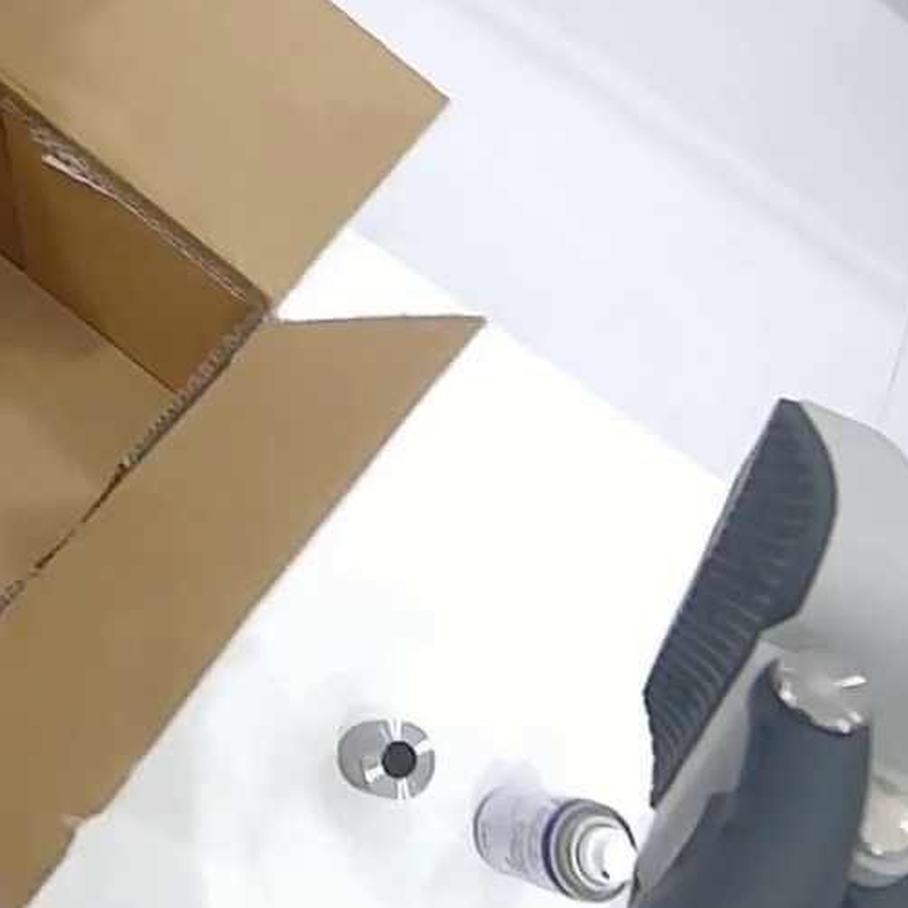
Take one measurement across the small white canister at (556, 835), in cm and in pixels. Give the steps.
True size ~ 4.5 cm
Edges: (537, 887), (571, 797)
Apparent size = sqrt((571 - 537)**2 + (887 - 797)**2) = 96 px
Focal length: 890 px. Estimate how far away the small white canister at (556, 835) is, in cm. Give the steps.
Depth = focal length * true size / apparent size = 890 * 4.5 / 96 = 41.7 cm
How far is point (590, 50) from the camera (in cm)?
159.9
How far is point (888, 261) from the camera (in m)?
1.562
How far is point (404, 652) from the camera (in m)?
0.494
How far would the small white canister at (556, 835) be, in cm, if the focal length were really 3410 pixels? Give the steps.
Depth = focal length * true size / apparent size = 3410 * 4.5 / 96 = 159.8 cm
